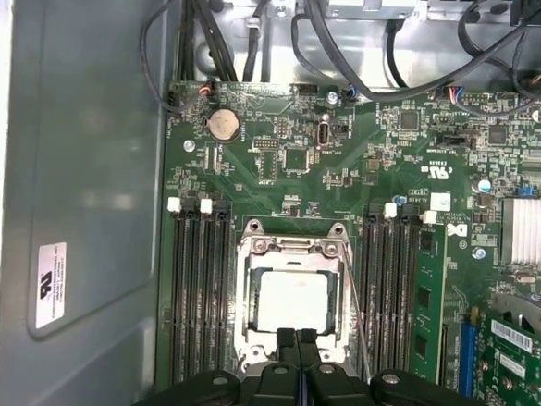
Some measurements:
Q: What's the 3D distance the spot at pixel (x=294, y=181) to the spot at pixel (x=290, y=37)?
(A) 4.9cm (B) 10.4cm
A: B
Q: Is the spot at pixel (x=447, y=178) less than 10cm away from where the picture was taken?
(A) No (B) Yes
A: A
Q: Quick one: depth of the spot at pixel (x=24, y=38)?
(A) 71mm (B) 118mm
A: B
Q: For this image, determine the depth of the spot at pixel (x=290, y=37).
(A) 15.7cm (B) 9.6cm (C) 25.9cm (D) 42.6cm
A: C
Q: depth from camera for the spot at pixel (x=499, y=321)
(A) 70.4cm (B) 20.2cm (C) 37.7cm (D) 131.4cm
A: B
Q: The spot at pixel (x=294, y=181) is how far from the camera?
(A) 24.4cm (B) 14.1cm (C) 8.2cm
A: A
